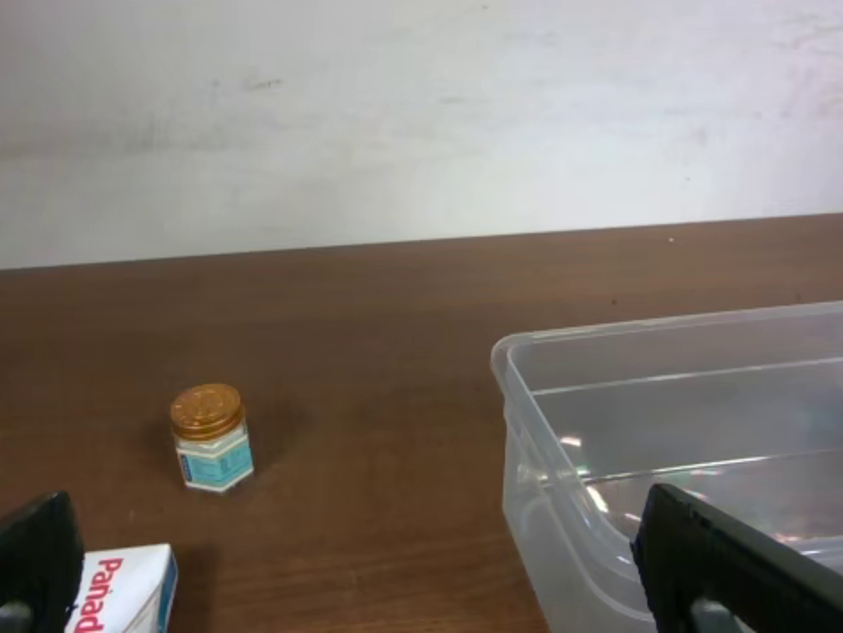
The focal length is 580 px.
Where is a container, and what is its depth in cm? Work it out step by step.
Location: (207, 411)
Edges: (202, 385), (219, 492)
Apparent size = √((219 − 202)² + (492 − 385)²) = 108 px
True size ≈ 6.0 cm
Distance = focal length × true size ÷ apparent size = 580 × 6.0 ÷ 108 = 32.2 cm
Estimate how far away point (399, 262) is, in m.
0.588
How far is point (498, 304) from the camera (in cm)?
50.3
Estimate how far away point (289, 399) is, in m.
0.398
